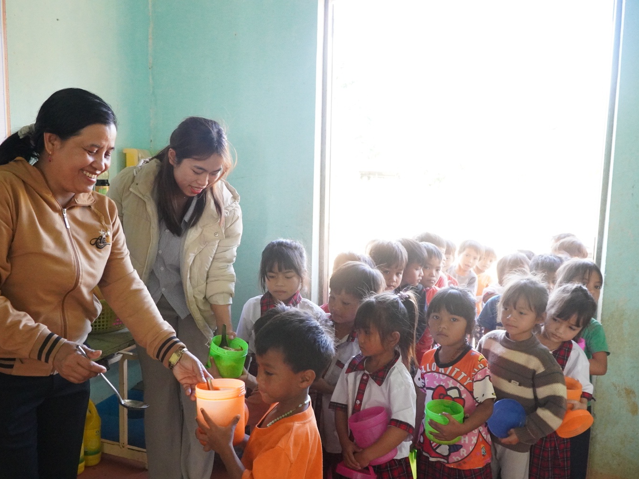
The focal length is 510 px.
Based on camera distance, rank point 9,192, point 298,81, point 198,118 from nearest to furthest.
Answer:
point 9,192 → point 198,118 → point 298,81

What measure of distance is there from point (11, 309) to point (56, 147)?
45 cm

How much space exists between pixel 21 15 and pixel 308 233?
187 cm

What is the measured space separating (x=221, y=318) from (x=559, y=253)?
1.98 meters

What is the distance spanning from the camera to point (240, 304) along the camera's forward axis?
10.8 ft

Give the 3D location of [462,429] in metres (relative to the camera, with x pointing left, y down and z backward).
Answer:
(-0.50, 0.66, -1.81)

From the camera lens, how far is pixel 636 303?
106 inches

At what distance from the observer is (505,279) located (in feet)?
9.40

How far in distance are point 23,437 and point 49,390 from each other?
0.13 meters

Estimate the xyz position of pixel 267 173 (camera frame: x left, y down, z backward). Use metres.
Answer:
(0.33, -0.41, -3.19)

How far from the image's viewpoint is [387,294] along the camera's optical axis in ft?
6.71

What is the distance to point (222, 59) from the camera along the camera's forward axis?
320 centimetres

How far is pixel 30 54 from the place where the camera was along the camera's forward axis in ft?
7.93

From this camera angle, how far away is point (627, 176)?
2.66 metres

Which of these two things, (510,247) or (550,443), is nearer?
(550,443)

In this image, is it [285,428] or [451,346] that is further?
[451,346]

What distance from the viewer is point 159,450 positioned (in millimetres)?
2224

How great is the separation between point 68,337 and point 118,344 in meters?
0.86

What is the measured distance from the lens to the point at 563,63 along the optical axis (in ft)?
9.82

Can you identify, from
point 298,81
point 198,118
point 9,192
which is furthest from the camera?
point 298,81

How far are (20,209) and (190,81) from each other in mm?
2192

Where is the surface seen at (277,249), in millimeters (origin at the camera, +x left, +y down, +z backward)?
(202, 46, -2442)
